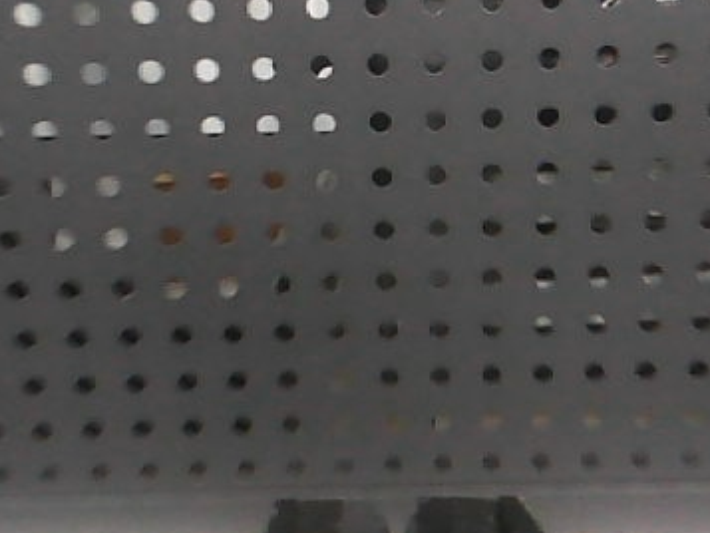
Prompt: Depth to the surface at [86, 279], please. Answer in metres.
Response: Somewhere near 0.309 m.

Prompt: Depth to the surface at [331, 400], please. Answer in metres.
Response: Somewhere near 0.314 m.

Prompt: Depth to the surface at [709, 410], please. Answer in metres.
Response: Somewhere near 0.307 m.

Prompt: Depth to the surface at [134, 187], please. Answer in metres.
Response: Somewhere near 0.300 m.

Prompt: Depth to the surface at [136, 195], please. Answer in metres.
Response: Somewhere near 0.301 m.

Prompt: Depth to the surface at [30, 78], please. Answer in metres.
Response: Somewhere near 0.292 m.

